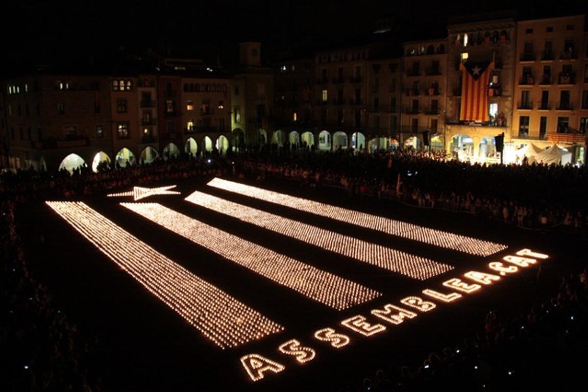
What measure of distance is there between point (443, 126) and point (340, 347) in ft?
145

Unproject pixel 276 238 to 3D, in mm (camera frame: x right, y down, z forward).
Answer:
(-910, 2156, 26656)

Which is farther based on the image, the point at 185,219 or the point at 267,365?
the point at 185,219

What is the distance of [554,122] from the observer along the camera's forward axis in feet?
152

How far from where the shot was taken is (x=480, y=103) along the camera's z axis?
5059 cm

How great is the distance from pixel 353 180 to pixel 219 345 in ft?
76.5

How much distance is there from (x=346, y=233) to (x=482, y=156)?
2896 centimetres

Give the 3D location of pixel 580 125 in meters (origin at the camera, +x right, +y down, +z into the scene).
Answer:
(24.40, -5.98, 44.56)

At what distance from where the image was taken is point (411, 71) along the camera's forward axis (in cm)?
5762

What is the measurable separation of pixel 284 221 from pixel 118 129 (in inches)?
1221

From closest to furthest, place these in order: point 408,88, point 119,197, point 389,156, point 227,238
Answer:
point 227,238 → point 119,197 → point 389,156 → point 408,88

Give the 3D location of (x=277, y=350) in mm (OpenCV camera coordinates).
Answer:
(-485, 4436, 15039)

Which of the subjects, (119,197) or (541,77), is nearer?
(119,197)

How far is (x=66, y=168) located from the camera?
51.3 m

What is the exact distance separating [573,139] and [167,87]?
4148 centimetres

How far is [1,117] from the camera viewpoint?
57156 millimetres

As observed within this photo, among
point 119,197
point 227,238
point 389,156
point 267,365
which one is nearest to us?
point 267,365

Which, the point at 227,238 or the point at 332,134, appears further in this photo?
the point at 332,134

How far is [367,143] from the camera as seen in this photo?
63719 millimetres

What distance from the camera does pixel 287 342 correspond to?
15414 millimetres

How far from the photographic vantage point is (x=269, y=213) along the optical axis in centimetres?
3203

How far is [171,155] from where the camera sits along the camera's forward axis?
5853 centimetres

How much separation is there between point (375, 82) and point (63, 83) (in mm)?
33884
